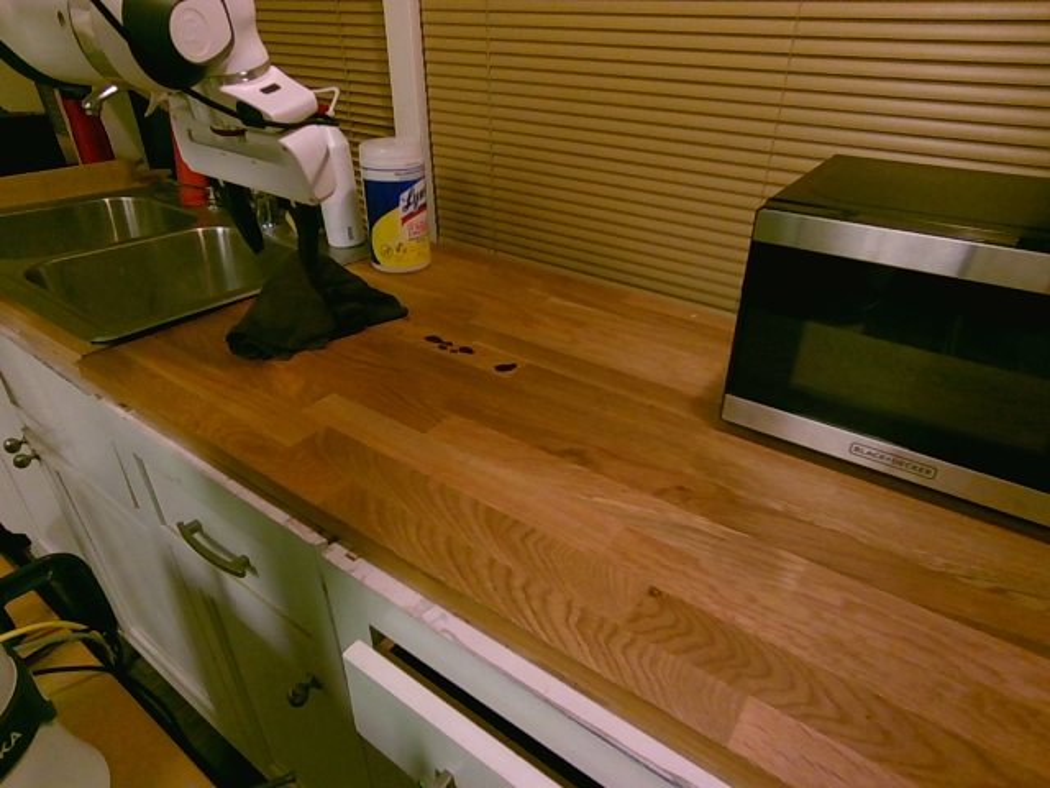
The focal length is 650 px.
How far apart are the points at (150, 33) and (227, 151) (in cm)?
19.4
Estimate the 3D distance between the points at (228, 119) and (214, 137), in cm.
7.6
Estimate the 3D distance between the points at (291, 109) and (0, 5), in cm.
22.0
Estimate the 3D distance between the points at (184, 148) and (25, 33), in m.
0.210
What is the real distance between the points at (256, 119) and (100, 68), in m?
0.127
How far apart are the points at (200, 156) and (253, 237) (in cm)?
10.6
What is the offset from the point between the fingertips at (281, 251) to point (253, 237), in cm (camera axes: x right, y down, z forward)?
-3.6, -1.9, 0.5
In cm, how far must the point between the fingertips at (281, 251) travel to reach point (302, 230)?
7.4
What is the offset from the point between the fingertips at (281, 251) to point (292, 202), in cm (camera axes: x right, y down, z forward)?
4.4, -3.5, -8.4
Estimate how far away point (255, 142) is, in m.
0.666
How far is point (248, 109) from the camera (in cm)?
61.6
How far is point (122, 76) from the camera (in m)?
0.533
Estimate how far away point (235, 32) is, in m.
0.573
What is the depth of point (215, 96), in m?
0.617
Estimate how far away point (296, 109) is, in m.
0.630
